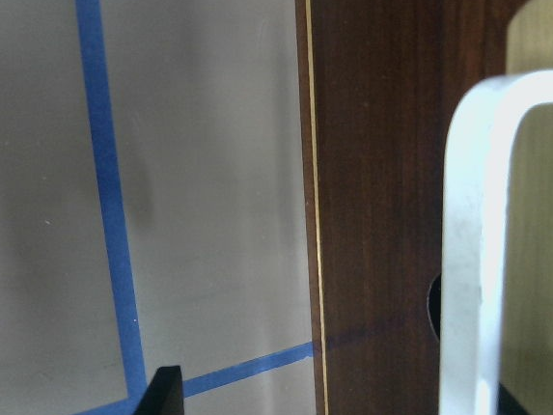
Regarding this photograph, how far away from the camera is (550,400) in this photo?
12.6 centimetres

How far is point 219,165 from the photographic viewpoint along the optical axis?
23.3 centimetres

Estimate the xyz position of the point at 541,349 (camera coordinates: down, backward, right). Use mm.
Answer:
(41, -126, 76)

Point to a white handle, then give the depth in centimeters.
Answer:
(472, 269), 11.3 centimeters

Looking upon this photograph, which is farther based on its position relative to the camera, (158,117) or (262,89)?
(262,89)

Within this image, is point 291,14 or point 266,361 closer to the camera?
point 291,14

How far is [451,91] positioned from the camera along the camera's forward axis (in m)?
0.159

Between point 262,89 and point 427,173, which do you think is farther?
point 262,89

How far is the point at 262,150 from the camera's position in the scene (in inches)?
9.56

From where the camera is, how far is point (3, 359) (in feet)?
0.651

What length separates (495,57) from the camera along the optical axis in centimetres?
14.1

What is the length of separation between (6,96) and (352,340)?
0.199 metres

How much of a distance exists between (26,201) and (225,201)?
91mm

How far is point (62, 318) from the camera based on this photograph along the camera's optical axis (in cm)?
20.7

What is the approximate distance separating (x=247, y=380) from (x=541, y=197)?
19.3cm

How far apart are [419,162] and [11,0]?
177 mm

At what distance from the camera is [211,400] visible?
0.816ft

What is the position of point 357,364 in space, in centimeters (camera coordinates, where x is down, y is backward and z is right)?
(8.4, -23.7, 4.3)
